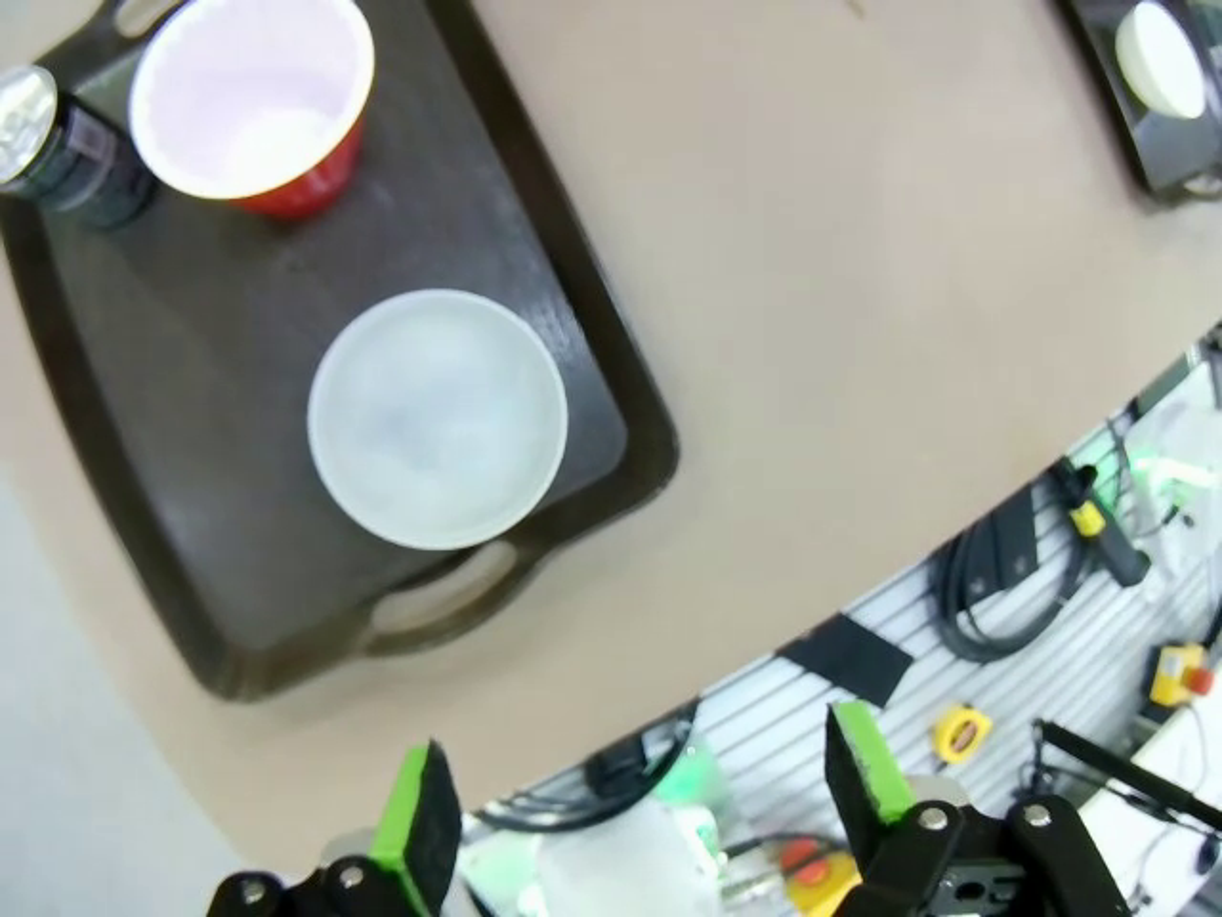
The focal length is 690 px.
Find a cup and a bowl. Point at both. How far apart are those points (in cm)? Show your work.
Cup: at (254, 100), depth ~ 21.2 cm
Bowl: at (436, 419), depth ~ 31.8 cm
Difference in the image plane ~ 12.6 cm
Depth difference = 31.8 - 21.2 = 10.6 cm
Straight-line distance = sqrt(difference in the image plane**2 + depth difference**2) = sqrt(12.6**2 + 10.6**2) = 16.5 cm
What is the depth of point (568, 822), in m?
0.498
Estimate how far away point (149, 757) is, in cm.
33.5
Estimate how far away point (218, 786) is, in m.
0.336
